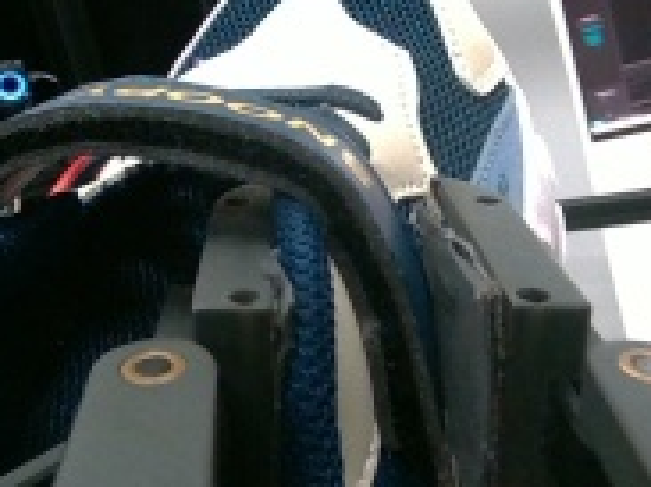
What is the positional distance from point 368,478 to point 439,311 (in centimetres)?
2.1

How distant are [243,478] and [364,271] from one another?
27mm

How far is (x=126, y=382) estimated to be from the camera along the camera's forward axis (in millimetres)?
67

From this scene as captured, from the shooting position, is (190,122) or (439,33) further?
(439,33)

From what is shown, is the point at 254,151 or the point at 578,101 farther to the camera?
the point at 578,101

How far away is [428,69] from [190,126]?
3.36 inches

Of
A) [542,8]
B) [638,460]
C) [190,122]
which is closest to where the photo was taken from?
[638,460]

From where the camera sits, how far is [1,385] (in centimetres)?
10.8

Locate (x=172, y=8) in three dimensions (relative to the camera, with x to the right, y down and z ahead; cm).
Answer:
(-33.3, -51.0, 163.5)

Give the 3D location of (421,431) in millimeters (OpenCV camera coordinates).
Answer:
(11, 22, 94)

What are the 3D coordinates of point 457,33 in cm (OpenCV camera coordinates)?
(2.8, -4.4, 16.2)

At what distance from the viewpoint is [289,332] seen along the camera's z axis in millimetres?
82

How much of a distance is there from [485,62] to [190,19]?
1.581m

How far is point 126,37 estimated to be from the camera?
1.641 m

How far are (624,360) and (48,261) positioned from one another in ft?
0.252

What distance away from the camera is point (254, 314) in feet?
0.247

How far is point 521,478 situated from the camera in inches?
3.24

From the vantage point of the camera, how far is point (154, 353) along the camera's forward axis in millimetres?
72

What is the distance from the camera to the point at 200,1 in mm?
1633

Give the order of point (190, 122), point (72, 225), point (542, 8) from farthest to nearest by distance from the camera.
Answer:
point (542, 8) > point (72, 225) > point (190, 122)

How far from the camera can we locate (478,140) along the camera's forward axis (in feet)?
0.519

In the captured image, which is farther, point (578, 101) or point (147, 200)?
point (578, 101)

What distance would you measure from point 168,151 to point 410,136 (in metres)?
0.064
